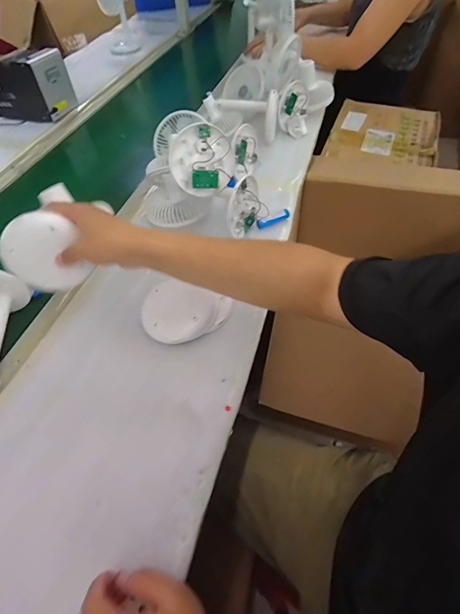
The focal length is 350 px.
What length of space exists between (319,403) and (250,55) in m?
1.142

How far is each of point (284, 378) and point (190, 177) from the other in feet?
1.257

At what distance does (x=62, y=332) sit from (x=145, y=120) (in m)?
1.312

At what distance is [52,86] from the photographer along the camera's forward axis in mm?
904

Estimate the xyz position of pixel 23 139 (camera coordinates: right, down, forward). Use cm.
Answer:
(-54.9, -44.6, 91.4)

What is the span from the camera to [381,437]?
23.28 inches

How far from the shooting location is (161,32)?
149.9 cm

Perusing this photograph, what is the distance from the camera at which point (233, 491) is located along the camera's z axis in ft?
2.012

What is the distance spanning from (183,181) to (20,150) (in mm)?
595

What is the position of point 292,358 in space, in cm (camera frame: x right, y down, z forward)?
(11.3, 9.2, 63.9)

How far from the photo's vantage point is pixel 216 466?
421 millimetres

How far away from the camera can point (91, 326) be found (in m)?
0.608

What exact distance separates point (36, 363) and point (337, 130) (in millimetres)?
1023

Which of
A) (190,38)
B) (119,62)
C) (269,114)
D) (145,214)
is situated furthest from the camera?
(190,38)

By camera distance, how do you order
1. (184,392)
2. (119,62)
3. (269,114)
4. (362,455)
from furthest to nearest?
(119,62) > (269,114) > (362,455) > (184,392)

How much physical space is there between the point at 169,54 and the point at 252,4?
61.5 cm

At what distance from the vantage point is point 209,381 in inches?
19.34

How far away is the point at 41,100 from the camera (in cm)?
90.0

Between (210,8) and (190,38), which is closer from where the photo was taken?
(190,38)

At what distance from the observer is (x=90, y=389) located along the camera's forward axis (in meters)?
0.577

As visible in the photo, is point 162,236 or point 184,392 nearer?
point 162,236

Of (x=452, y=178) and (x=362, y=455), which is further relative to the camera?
(x=452, y=178)

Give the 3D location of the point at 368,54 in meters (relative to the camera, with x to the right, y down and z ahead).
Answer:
(0.448, -0.813, 1.088)
